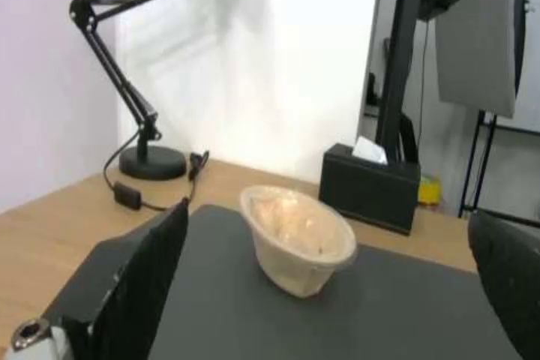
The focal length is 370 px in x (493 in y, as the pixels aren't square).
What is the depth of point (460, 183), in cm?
321.8
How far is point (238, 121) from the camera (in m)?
0.955
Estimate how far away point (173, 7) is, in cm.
93.1
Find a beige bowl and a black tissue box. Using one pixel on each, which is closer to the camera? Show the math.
Beige bowl: pixel (313, 235), depth ≈ 56.0 cm
Black tissue box: pixel (375, 193), depth ≈ 73.9 cm
Comparison: 56.0 < 73.9
Closer to the camera: beige bowl
